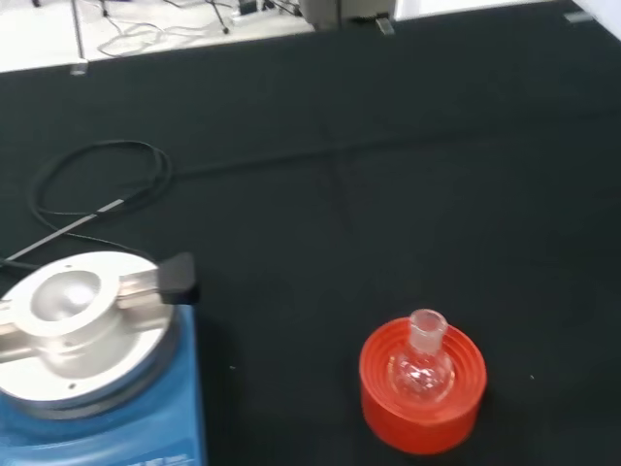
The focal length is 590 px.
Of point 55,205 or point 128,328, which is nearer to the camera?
point 128,328

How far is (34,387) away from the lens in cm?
41.8

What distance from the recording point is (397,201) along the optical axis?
670 mm

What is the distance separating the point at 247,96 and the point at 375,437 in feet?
1.778

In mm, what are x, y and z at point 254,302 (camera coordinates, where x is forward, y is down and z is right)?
(576, 67, -57)

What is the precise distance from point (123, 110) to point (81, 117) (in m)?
0.057

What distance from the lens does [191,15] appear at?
2871mm

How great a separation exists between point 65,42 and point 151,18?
413 mm

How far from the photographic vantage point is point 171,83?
889 mm

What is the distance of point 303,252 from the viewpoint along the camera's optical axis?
620 mm

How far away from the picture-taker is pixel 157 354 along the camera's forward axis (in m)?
0.443

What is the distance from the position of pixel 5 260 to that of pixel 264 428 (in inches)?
13.70

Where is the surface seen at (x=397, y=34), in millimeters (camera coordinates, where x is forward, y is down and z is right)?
(960, -322, 135)

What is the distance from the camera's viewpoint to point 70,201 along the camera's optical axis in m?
0.704

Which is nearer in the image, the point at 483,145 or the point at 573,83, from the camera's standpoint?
the point at 483,145

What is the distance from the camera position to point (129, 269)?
1.584 ft

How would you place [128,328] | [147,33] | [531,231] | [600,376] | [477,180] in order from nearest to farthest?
[128,328] → [600,376] → [531,231] → [477,180] → [147,33]

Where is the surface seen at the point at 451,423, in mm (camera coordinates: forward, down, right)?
(431, 137, 100)

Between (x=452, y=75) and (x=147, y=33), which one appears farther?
(x=147, y=33)

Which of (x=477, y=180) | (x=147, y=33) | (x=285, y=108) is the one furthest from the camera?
(x=147, y=33)

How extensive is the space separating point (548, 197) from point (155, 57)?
0.634m

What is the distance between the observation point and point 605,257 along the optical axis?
591 mm

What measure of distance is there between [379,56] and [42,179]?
20.13 inches
